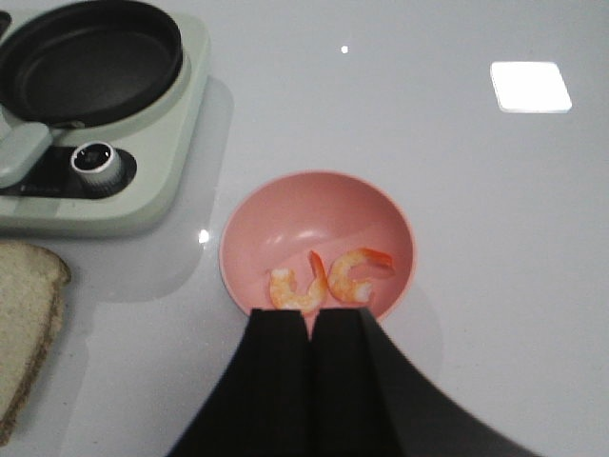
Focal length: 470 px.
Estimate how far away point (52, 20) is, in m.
0.456
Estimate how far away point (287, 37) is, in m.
0.550
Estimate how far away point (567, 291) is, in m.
0.365
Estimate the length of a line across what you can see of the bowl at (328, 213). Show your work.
Real size ≈ 13.6 cm
Edge pixels: (221, 239), (414, 247)
Apparent size = √((414 − 221)² + (247 − 239)²) = 193 px
